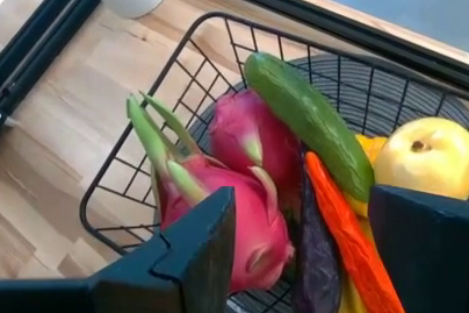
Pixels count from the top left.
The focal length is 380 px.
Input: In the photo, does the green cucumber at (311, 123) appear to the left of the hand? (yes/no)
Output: no
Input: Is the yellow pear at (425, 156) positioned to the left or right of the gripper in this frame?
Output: right
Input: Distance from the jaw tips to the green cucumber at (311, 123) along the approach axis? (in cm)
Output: 20.0
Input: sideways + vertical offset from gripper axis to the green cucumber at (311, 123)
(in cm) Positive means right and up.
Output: 2.4, -4.4
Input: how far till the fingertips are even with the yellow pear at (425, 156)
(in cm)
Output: 14.5
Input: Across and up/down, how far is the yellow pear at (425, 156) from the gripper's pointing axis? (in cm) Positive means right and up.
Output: 9.9, -4.9
